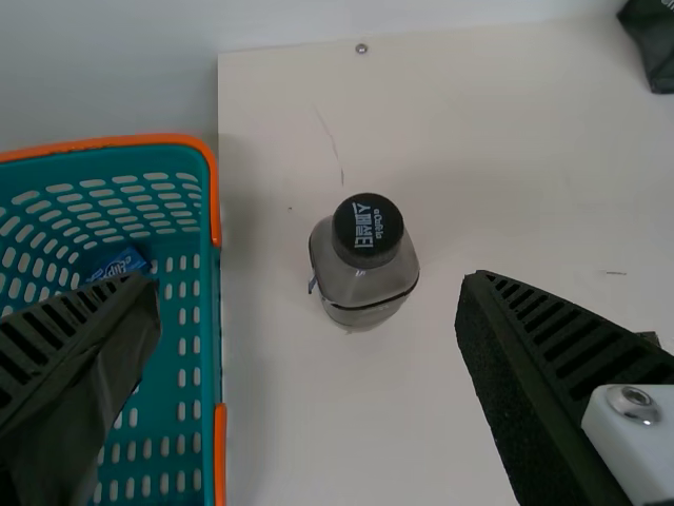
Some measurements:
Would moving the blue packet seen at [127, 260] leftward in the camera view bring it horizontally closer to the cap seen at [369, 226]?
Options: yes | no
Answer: no
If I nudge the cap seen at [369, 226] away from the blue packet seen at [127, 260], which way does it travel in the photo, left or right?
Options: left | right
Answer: right
